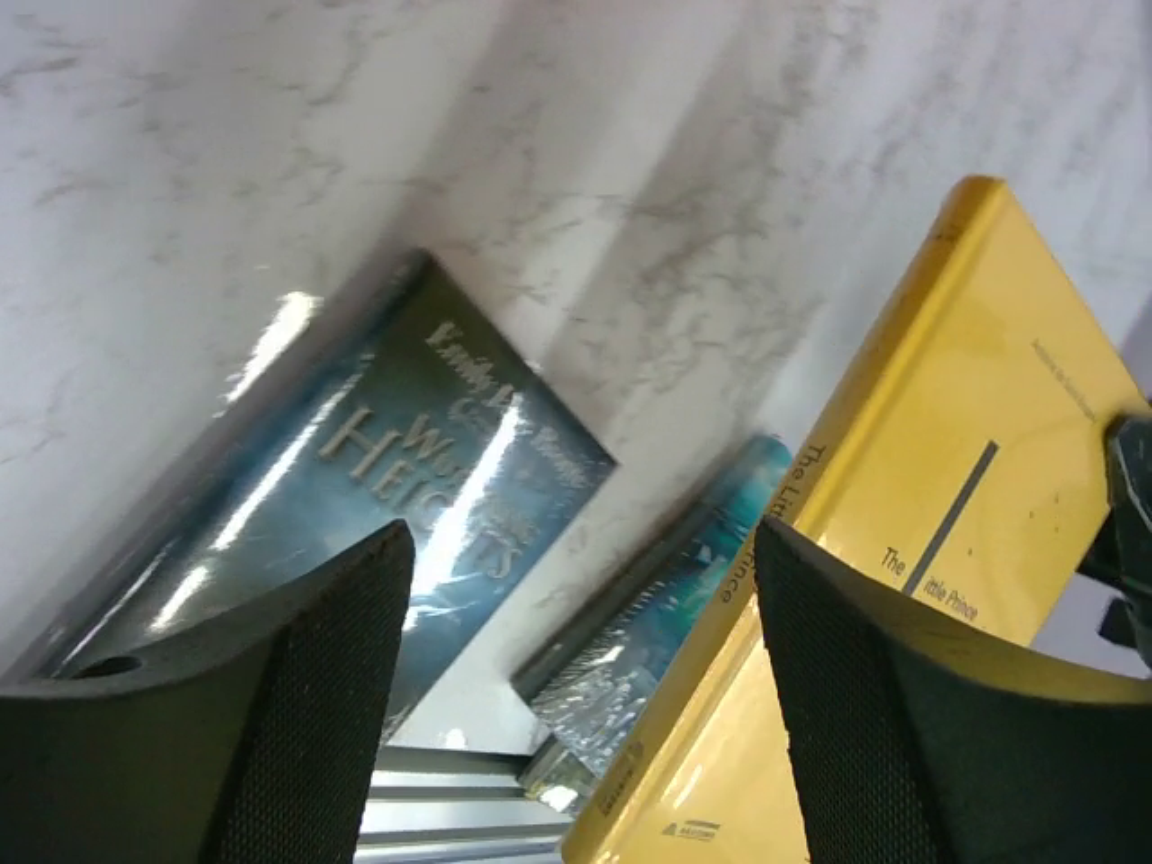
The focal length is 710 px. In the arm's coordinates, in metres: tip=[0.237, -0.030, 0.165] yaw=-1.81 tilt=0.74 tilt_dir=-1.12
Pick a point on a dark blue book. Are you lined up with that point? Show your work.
Dark blue book: pixel (425, 427)
Going straight down, the gripper lands at: (353, 348)
Offset right in the image: about 0.024 m
Offset up in the image: about -0.037 m
Image right, in the arm's axes = (cos(yaw), sin(yaw)) = (cos(-1.81), sin(-1.81)) = (-0.237, -0.972)
Image up, in the arm's axes = (-sin(yaw), cos(yaw)) = (0.972, -0.237)
Move = offset right * image right + offset up * image up = 0.024 * (-0.237, -0.972) + (-0.037) * (0.972, -0.237) = (-0.042, -0.015) m
New position = tip + move = (0.237, -0.030) + (-0.042, -0.015) = (0.195, -0.045) m
Length of the move = sqrt((-0.042)^2 + (-0.015)^2) = 0.045 m
Lined up (within 0.02 m)? 0.045 >= 0.02, so no
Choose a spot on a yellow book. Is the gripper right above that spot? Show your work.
Yellow book: pixel (945, 476)
Going straight down, the gripper lands at: (353, 348)
Offset right in the image: about 0.122 m
Offset up in the image: about -0.021 m
Image right, in the arm's axes = (cos(yaw), sin(yaw)) = (cos(-1.81), sin(-1.81)) = (-0.237, -0.972)
Image up, in the arm's axes = (-sin(yaw), cos(yaw)) = (0.972, -0.237)
Move = offset right * image right + offset up * image up = 0.122 * (-0.237, -0.972) + (-0.021) * (0.972, -0.237) = (-0.049, -0.114) m
New position = tip + move = (0.237, -0.030) + (-0.049, -0.114) = (0.188, -0.144) m
Length of the move = sqrt((-0.049)^2 + (-0.114)^2) = 0.124 m
Lined up (within 0.02 m)? 0.124 >= 0.02, so no
